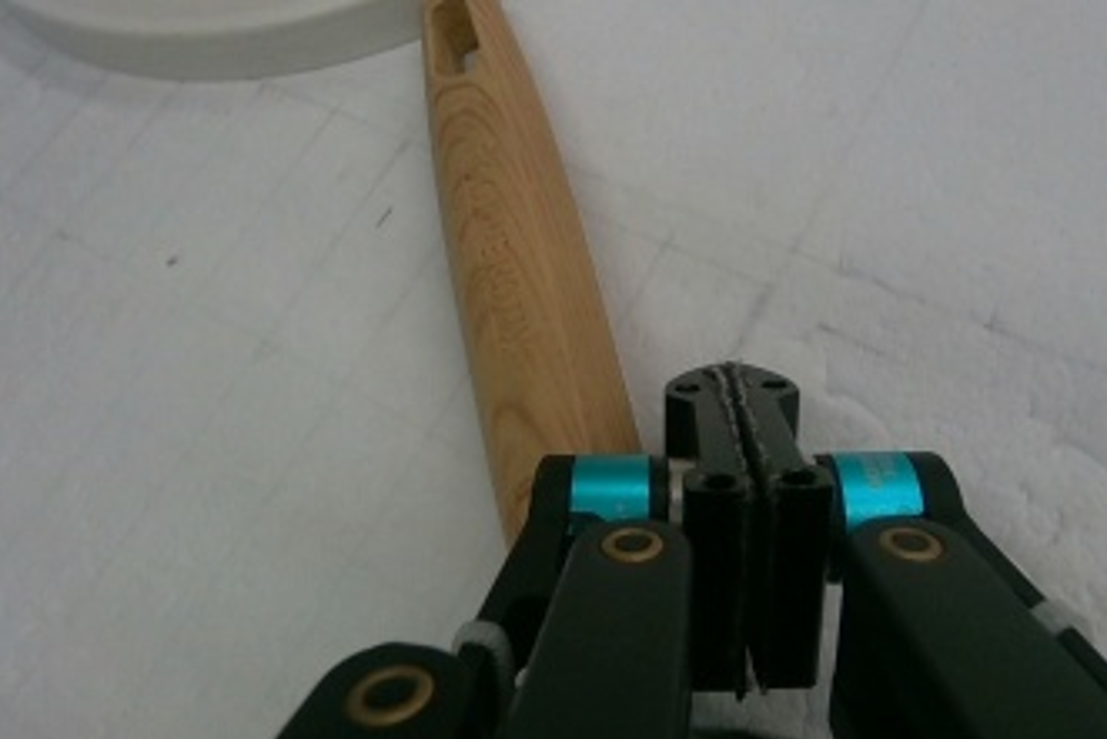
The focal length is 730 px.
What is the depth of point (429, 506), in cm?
11.7
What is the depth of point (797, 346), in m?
0.12
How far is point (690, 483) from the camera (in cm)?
7.5
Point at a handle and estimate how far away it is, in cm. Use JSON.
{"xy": [553, 399], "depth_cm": 9.4}
